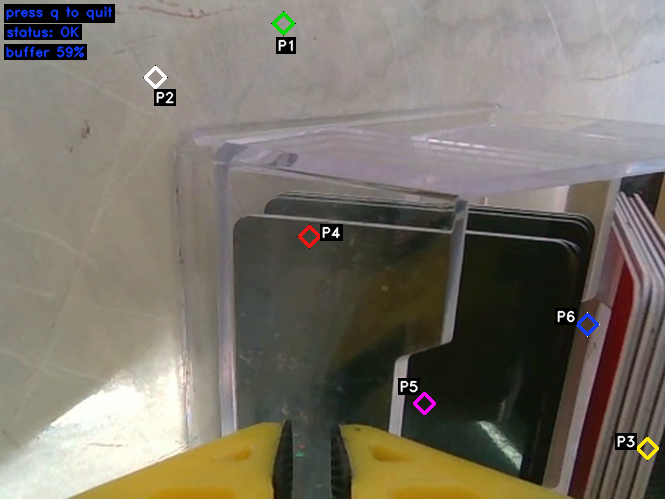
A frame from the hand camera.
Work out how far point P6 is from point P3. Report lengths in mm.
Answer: 24 mm
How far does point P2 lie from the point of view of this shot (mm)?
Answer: 87 mm
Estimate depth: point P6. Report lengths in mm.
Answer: 92 mm
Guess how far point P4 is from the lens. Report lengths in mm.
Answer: 92 mm
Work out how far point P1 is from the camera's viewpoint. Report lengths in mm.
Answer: 100 mm
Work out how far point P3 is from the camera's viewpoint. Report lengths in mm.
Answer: 95 mm
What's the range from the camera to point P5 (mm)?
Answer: 98 mm
